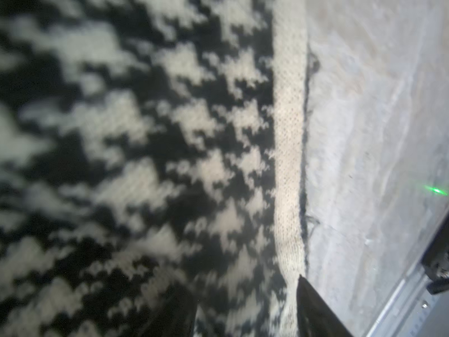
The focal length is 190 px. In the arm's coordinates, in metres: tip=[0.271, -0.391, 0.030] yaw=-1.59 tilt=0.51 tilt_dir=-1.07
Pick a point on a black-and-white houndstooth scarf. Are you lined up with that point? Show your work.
Black-and-white houndstooth scarf: at (146, 98)
Spot straight below the gripper: (238, 263)
Error right in the image ≈ -0.038 m
Error up in the image ≈ 0.081 m
Image right, in the arm's axes = (cos(yaw), sin(yaw)) = (cos(-1.59), sin(-1.59)) = (-0.019, -1.000)
Image up, in the arm's axes = (-sin(yaw), cos(yaw)) = (1.000, -0.019)
Move = error right · image right + error up · image up = -0.038 · (-0.019, -1.000) + 0.081 · (1.000, -0.019) = (0.082, 0.036) m
Target = tip + move = (0.271, -0.391) + (0.082, 0.036) = (0.353, -0.355) m
Length of the move = √(0.082² + 0.036²) = 0.090 m
Lined up (within 0.02 m)? 0.090 ≥ 0.02, so no
